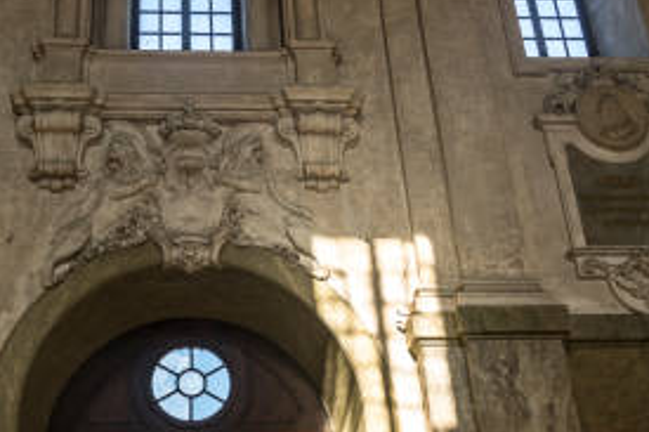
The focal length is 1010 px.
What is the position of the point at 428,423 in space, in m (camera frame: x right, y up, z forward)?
(0.76, -1.53, 7.57)

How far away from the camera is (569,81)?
9.51 meters

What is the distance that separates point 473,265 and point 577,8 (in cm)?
411

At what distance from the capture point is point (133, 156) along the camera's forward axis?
852 cm

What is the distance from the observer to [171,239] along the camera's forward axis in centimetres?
814

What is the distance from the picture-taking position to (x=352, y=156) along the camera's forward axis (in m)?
8.82

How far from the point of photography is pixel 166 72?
9061 mm

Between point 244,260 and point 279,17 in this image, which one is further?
point 279,17

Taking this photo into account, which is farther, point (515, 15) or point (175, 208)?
point (515, 15)

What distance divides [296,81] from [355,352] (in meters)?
2.62

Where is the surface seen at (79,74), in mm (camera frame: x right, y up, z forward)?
(-2177, 1257, 8792)

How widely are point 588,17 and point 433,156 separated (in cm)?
323

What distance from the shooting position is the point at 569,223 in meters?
8.76

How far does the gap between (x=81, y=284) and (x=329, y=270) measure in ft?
6.54

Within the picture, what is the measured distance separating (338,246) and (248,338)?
1511mm

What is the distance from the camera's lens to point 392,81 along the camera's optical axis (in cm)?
924

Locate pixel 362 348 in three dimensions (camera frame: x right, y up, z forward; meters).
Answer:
(0.28, -1.03, 7.92)

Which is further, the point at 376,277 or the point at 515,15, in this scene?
the point at 515,15

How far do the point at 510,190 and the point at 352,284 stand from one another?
1.63 meters

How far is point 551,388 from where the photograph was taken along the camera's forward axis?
7750 mm

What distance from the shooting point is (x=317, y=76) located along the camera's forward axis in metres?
9.14
